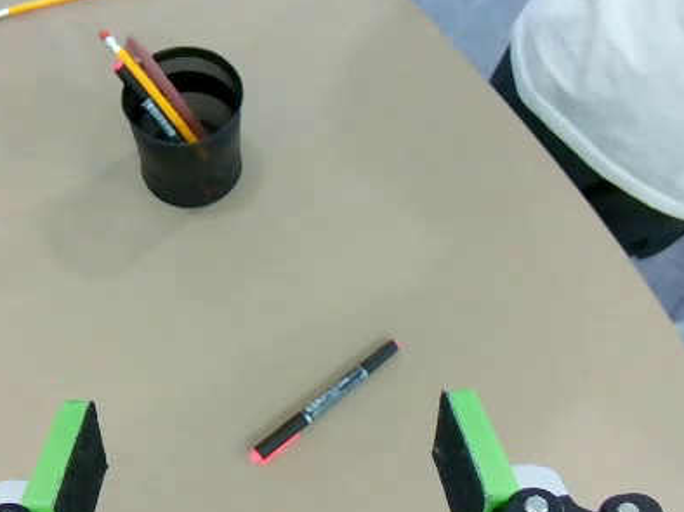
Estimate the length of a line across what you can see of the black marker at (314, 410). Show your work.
Physical span ≈ 13.2 cm
Edge pixels: (253, 459), (397, 345)
Span in pixels = sqrt((397 - 253)^2 + (459 - 345)^2) = 184 px
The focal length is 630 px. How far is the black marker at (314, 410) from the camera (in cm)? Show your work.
Depth = focal length * physical span / span in pixels = 630 * 13.2 / 184 = 45.2 cm
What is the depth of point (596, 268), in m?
0.48
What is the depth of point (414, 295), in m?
0.47
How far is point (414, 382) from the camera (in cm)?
44.4
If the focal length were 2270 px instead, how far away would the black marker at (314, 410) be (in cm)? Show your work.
Depth = focal length * physical span / span in pixels = 2270 * 13.2 / 184 = 162.8 cm
